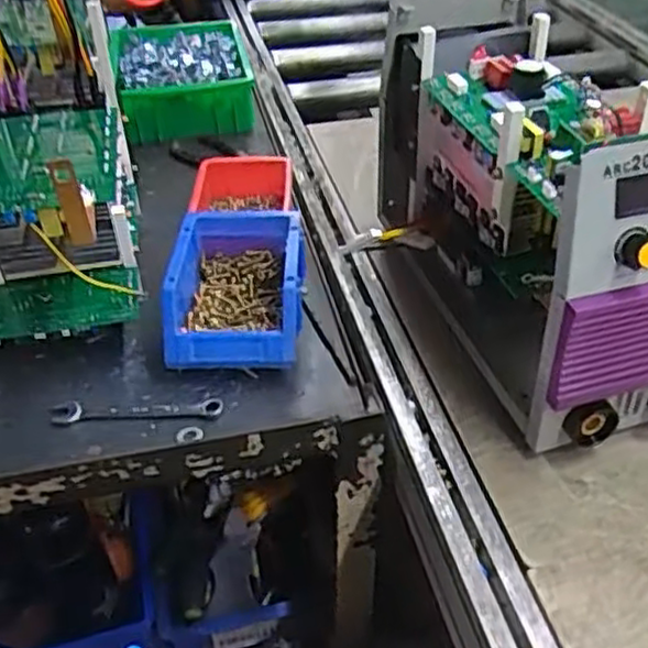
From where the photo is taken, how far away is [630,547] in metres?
0.512

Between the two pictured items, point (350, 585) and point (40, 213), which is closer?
point (40, 213)

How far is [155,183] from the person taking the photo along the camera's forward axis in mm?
895

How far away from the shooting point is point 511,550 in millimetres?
511

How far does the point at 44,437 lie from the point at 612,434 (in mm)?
435

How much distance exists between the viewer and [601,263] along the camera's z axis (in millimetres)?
470

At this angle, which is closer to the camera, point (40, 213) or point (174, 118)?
point (40, 213)

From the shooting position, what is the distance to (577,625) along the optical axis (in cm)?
47.3

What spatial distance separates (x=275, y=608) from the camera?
83.3 centimetres

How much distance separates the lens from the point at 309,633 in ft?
2.733

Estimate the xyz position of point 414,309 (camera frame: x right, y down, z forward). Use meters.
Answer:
(0.086, -0.014, 0.723)

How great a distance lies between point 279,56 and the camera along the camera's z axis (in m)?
1.311

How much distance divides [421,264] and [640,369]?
245 mm

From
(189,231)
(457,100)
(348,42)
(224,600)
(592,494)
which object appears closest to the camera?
(592,494)

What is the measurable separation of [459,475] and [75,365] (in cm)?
32.8

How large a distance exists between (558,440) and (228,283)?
320 mm

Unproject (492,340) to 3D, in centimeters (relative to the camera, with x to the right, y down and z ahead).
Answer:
(14.6, 1.4, 65.8)

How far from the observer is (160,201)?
0.873 m

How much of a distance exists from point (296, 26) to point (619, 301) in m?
1.120

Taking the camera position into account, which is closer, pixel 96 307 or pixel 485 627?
pixel 485 627

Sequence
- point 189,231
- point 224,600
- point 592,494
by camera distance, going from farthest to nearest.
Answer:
point 224,600
point 189,231
point 592,494

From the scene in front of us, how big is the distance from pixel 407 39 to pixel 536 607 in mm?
494

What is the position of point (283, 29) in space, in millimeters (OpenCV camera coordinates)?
(-75, -546, 1417)
